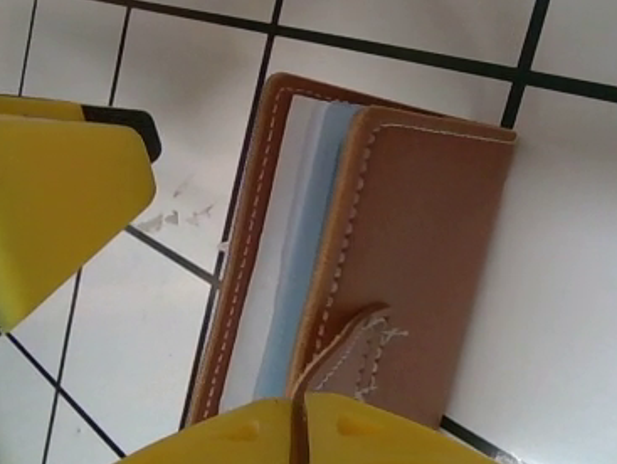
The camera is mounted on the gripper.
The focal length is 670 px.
At what distance from the camera does the card holder at pixel (429, 232) appear? Report lengths in inches.
Answer: 6.0 inches
Camera-to-point (142, 222) range? Report lengths in inches.
Answer: 11.7 inches
How far is point (197, 437) to the card holder at pixel (429, 232)? Report lengths in inches.
Answer: 3.4 inches
what's the real distance point (461, 254) to point (424, 94)
Report lengths in inches.
Answer: 2.2 inches
Camera distance of point (192, 32)? Report lengths in inches.
Answer: 10.7 inches
Quick one: depth of point (389, 94)? Report lengths in inches.
Answer: 8.2 inches
How far do you reckon point (142, 222) is from point (389, 94)? Report lengths in inches.
Answer: 5.5 inches
Let me know the depth of point (424, 94). Report lengths in inches.
Answer: 7.8 inches
